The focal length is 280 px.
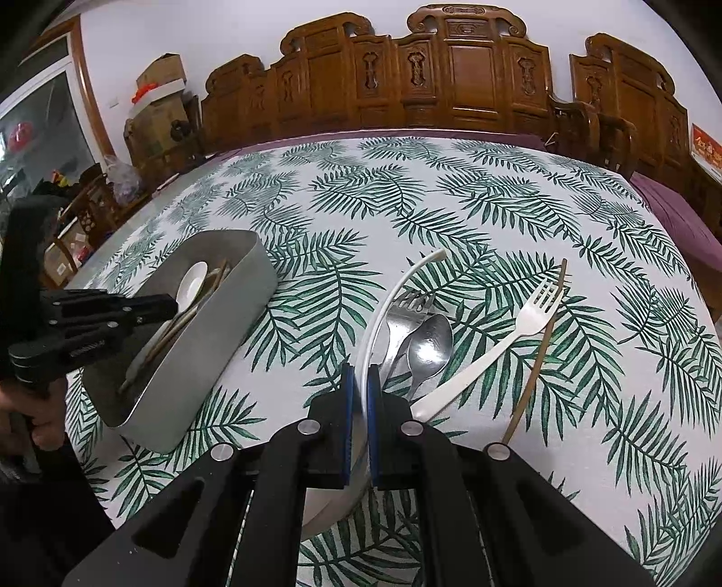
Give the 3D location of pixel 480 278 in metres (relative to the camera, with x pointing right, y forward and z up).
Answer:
(0.106, 0.226, 0.023)

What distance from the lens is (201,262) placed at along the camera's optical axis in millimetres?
281

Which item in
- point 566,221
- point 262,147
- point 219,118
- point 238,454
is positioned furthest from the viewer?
point 219,118

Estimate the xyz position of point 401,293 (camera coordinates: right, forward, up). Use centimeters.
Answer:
(3.5, 22.9, 0.9)

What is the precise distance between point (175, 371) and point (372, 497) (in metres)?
0.15

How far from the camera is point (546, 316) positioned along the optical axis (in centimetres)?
18.0

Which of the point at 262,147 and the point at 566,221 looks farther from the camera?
the point at 262,147

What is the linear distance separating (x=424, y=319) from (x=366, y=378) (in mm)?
88

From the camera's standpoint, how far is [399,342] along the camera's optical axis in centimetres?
18.6

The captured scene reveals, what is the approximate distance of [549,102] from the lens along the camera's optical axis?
0.70 meters

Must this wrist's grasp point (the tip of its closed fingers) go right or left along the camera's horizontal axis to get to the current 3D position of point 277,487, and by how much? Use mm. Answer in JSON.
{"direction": "left", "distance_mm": 21}

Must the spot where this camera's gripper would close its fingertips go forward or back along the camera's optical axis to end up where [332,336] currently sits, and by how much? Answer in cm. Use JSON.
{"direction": "forward", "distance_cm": 8.2}

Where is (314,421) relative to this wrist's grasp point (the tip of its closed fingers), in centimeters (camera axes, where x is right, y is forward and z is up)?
(-1.5, -4.7, -0.1)

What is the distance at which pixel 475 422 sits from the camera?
0.486ft

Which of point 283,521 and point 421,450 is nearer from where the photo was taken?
point 283,521

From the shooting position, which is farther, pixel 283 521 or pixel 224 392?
pixel 224 392

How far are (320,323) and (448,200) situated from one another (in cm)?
23.2

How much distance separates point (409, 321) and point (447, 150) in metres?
0.44

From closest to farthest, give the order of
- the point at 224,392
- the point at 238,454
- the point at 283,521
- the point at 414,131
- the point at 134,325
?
1. the point at 283,521
2. the point at 238,454
3. the point at 134,325
4. the point at 224,392
5. the point at 414,131

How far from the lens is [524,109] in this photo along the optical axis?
0.79m

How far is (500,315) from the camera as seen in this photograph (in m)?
0.20

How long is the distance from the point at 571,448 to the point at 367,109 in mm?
1397

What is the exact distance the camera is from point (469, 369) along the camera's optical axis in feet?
0.54

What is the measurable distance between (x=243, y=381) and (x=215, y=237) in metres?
0.16

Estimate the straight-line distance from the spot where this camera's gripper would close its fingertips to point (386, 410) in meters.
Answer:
0.04

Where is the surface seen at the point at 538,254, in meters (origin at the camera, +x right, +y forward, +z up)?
(0.180, 0.234, 0.050)

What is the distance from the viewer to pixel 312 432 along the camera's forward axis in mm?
78
